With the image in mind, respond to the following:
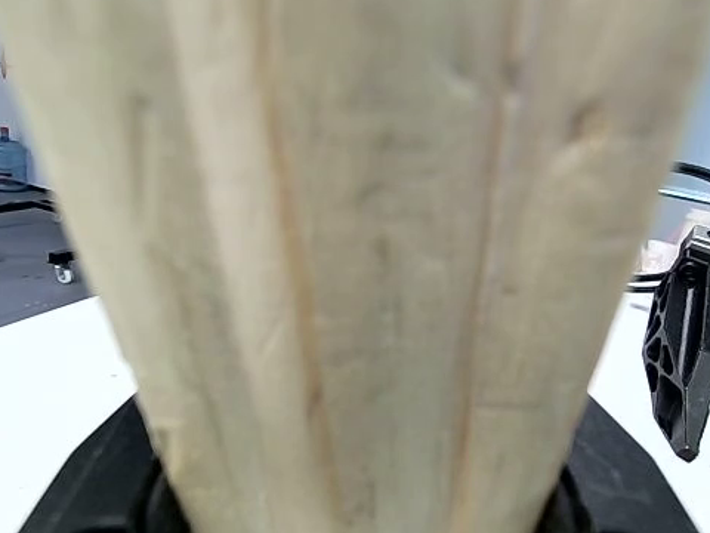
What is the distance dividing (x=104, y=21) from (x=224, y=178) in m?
0.013

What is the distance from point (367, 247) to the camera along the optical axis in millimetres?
40

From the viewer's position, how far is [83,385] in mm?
354

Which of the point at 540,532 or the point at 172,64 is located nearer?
the point at 172,64

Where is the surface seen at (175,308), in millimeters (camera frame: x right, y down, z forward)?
(-17, 4, 44)

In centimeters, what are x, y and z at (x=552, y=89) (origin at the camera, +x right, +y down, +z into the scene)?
(1.5, -1.3, 3.4)

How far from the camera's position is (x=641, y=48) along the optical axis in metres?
0.033

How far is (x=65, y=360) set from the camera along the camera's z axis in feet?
1.248

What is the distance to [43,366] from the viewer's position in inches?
14.50

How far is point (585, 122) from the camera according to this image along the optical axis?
0.035 metres

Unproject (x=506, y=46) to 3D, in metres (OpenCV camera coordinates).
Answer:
(0.011, -0.016, 0.033)

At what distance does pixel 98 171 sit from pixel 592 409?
0.068 metres

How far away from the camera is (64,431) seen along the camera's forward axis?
12.00 inches

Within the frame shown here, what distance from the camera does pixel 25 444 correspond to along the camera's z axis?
0.288 m

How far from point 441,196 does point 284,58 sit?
16 mm

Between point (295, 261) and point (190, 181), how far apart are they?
11mm

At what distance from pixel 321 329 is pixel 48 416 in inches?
13.95

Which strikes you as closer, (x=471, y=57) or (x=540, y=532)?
(x=471, y=57)

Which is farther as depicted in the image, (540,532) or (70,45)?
(540,532)

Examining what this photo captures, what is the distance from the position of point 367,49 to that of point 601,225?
2.4cm

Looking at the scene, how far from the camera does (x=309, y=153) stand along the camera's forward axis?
0.037 metres
